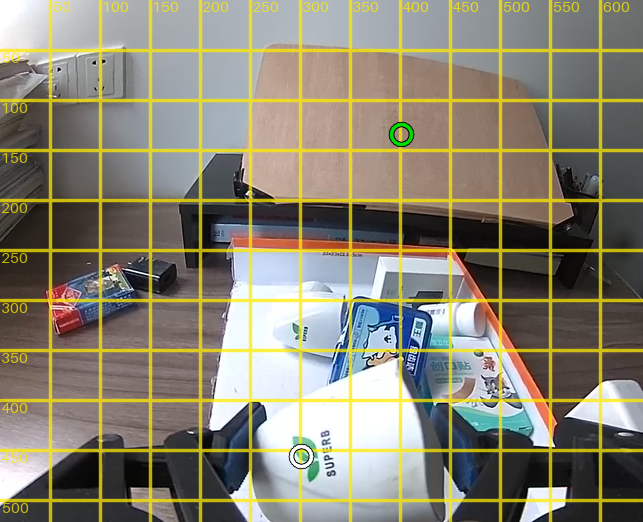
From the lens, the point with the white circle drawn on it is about 4.1 in away.
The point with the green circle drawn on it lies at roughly 18.4 in from the camera.
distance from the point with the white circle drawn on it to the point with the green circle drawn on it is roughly 16.9 in
